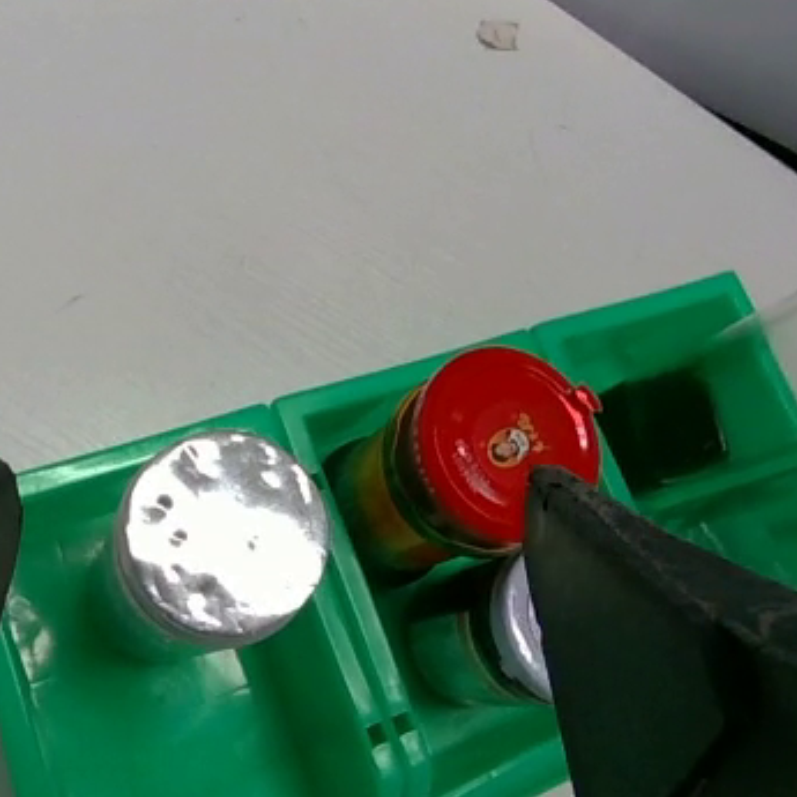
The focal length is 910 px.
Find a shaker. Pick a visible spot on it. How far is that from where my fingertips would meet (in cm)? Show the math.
Where the fingertips would meet: at (266, 483), depth ~ 14.9 cm
Shaker: at (220, 541), depth ~ 24.2 cm
Ahead = object depth - fingertip depth = 24.2 - 14.9 = 9.3 cm
Right of the fingertips ~ -1.6 cm
Down from the fingertips ~ 2.6 cm
Straight-line distance = sqrt(ahead**2 + right**2 + down**2) = sqrt(9.3**2 + (-1.6)**2 + 2.6**2) = 9.8 cm
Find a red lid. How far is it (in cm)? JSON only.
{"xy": [500, 444], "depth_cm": 29.0}
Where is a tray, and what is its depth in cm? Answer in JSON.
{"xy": [158, 791], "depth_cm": 35.3}
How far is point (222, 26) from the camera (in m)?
0.490
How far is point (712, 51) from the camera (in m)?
0.572
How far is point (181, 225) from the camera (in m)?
0.442
